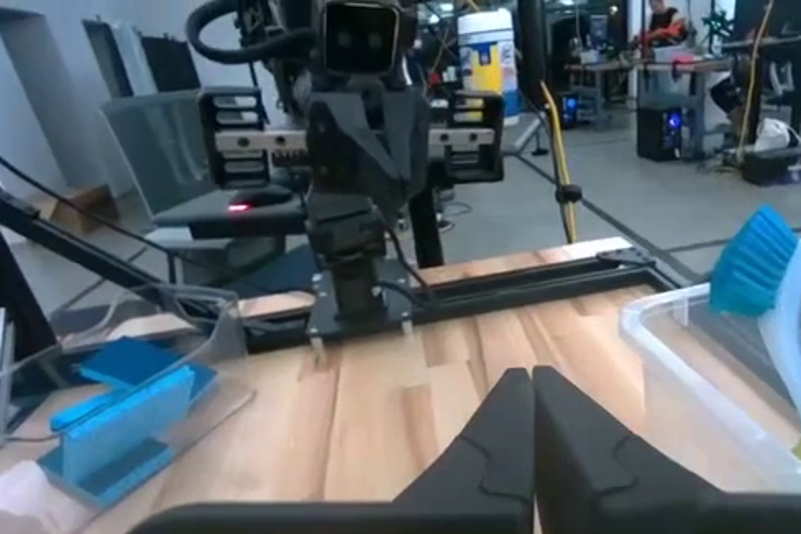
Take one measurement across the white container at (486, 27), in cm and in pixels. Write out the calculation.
Real size ≈ 10.9 cm
Edge pixels: (461, 71), (516, 66)
Size in pixels = √((516 - 461)² + (71 - 66)²) = 55 px
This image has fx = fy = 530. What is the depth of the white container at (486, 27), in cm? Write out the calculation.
Depth = focal length × real size / size in pixels = 530 × 10.9 / 55 = 105.0 cm
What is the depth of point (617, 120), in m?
6.173
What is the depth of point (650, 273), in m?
0.672
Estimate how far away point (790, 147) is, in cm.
386.1
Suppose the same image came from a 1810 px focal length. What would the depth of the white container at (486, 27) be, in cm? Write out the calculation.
Depth = focal length × real size / size in pixels = 1810 × 10.9 / 55 = 358.7 cm
